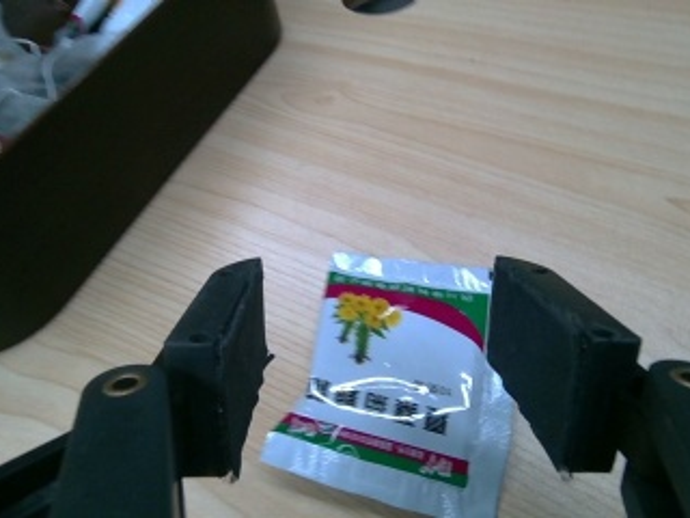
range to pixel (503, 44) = 9.6 inches
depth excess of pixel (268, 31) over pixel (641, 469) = 7.4 inches
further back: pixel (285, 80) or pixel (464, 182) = Pixel (285, 80)
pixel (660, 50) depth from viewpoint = 8.9 inches
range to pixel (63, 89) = 6.5 inches
